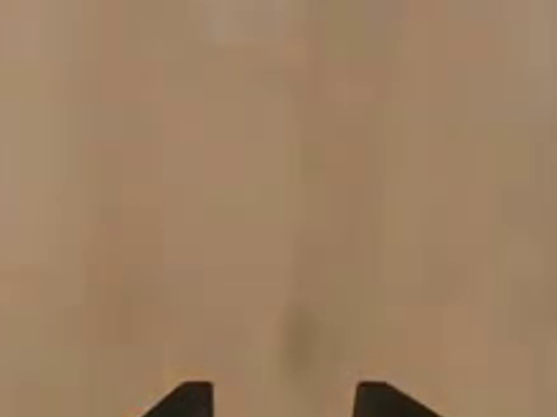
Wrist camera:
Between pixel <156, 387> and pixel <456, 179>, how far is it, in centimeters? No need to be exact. Looks like 12 cm.
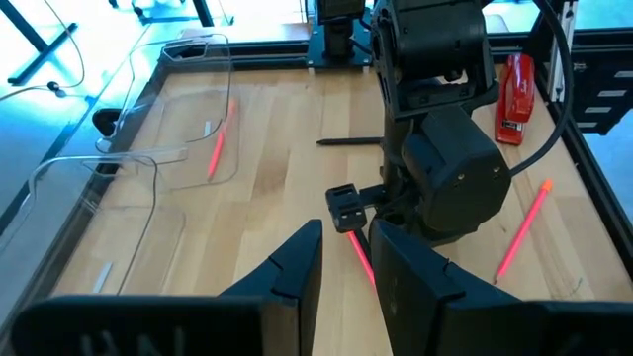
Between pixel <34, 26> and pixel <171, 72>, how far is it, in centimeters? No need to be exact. Looks like 308 cm.
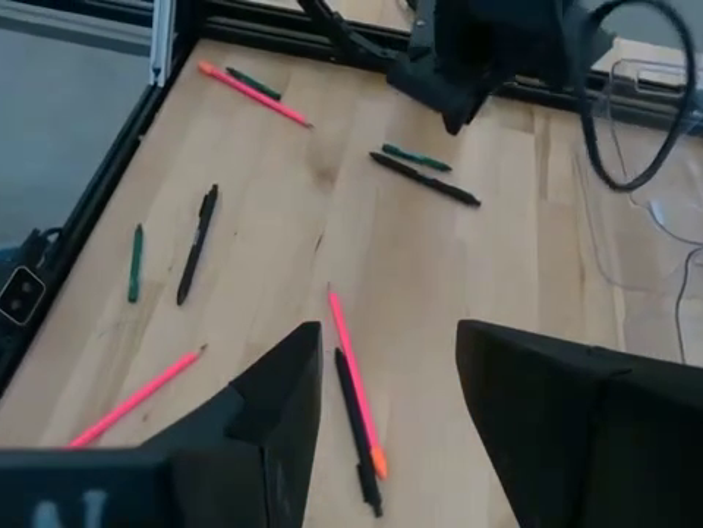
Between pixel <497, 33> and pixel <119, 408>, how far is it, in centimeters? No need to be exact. Looks like 42 cm.
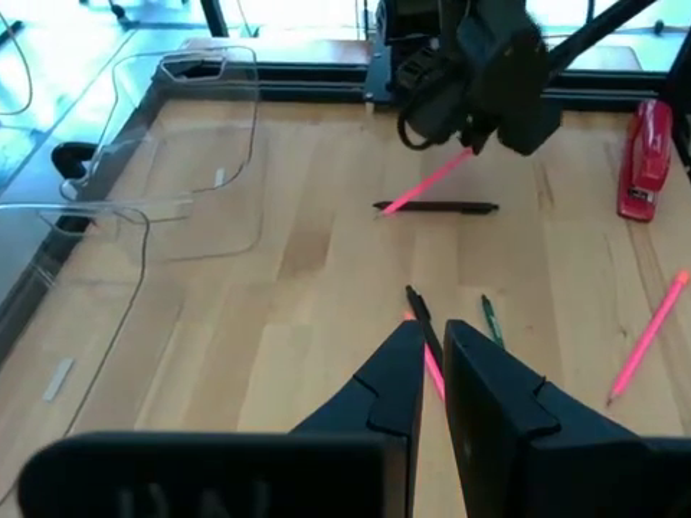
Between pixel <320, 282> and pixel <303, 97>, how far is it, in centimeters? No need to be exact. Looks like 33 cm.
